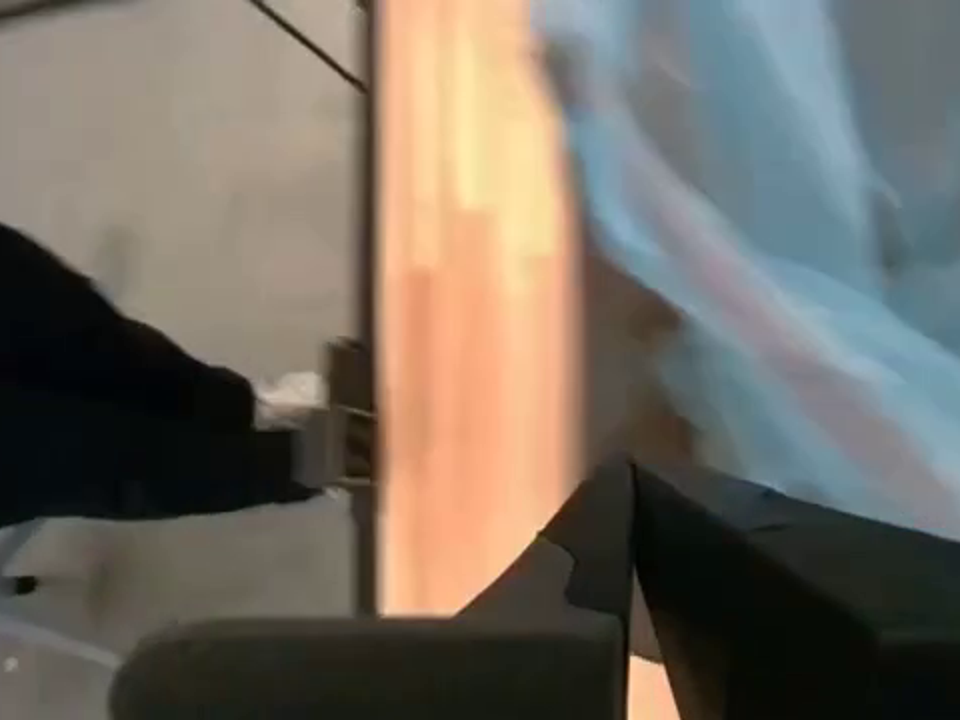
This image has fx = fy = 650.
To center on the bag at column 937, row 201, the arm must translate right.
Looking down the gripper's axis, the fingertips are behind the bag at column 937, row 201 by 9.2 in.
